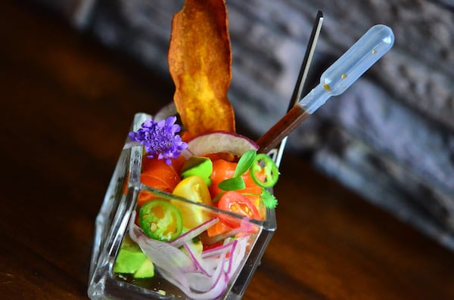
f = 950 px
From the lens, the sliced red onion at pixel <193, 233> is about 38.0 centimetres away.
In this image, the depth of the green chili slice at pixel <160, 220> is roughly 37.5 centimetres.
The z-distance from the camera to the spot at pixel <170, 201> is 37.5 centimetres.
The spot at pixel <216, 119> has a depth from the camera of 43.2 centimetres.
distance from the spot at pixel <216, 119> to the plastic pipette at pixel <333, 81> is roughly 6.7 centimetres
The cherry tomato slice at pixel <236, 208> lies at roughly 38.7 centimetres from the camera.
